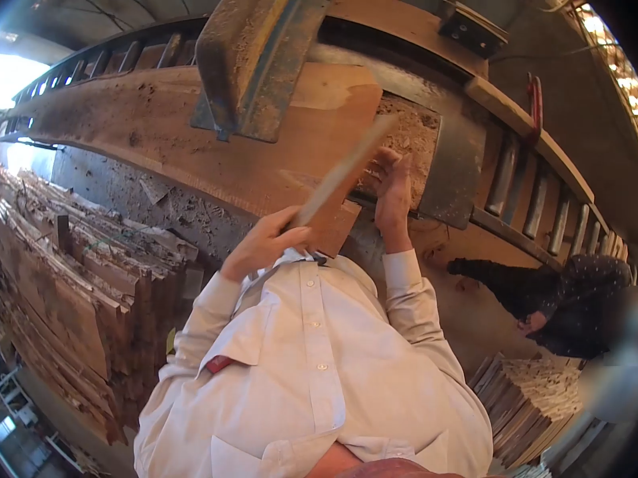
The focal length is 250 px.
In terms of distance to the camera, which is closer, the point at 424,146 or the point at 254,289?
the point at 254,289

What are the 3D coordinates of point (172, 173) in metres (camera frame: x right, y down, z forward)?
(-0.353, -0.165, 0.500)

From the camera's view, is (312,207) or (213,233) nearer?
(312,207)

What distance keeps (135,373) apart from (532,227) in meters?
1.653

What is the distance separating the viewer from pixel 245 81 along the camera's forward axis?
0.313 metres

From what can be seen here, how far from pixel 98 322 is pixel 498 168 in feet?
4.325

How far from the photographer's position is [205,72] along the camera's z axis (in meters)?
0.248

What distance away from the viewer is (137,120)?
46.9 centimetres

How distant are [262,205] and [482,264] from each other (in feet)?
4.362

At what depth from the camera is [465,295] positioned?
153.6cm

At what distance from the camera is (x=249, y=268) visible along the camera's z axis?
0.369 meters

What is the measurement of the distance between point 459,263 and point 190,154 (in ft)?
4.993

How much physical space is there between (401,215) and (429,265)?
1311 millimetres

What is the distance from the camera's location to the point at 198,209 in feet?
4.803

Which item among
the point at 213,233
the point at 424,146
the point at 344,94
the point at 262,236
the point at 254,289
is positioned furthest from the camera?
the point at 213,233

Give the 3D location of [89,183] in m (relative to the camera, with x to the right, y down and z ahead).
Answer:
(-2.046, -0.546, 1.427)

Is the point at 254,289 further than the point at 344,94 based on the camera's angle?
No

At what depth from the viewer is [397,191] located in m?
0.373

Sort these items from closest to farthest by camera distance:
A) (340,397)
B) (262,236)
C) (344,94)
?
(340,397)
(262,236)
(344,94)

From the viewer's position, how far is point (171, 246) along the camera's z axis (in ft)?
4.192

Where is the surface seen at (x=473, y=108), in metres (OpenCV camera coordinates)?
(0.448, -0.378, 0.526)

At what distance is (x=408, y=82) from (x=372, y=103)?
0.511 feet

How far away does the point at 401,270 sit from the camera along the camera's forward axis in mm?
421
